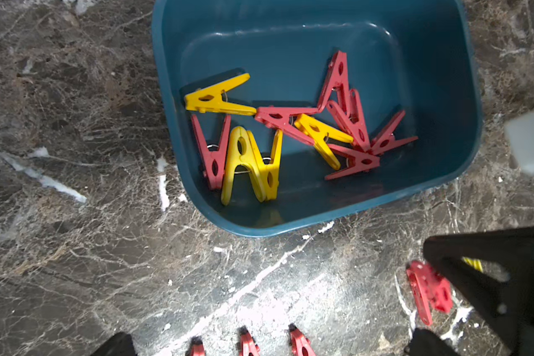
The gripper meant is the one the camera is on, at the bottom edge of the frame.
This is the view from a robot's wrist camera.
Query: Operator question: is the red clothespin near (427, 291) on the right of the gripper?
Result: yes
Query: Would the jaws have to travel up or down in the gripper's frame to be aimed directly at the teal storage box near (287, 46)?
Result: up
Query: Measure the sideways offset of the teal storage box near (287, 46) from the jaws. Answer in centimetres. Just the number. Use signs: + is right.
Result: 1.7
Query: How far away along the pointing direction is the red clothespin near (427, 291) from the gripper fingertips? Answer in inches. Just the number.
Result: 5.6
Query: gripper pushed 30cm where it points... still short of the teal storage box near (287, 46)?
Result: no
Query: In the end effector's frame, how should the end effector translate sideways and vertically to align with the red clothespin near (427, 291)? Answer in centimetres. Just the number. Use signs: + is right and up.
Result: 15.9, -13.0
